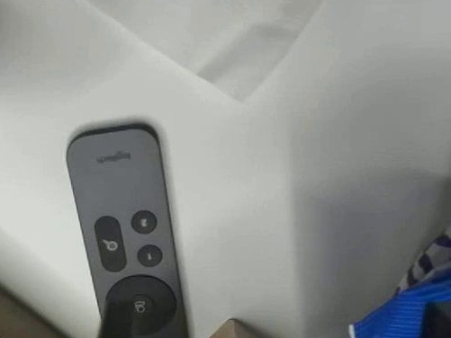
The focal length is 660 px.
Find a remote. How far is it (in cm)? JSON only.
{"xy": [126, 192], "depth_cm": 32.8}
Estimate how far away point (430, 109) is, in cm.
31.8
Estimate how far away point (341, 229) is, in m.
0.35
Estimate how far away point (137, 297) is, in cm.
35.7
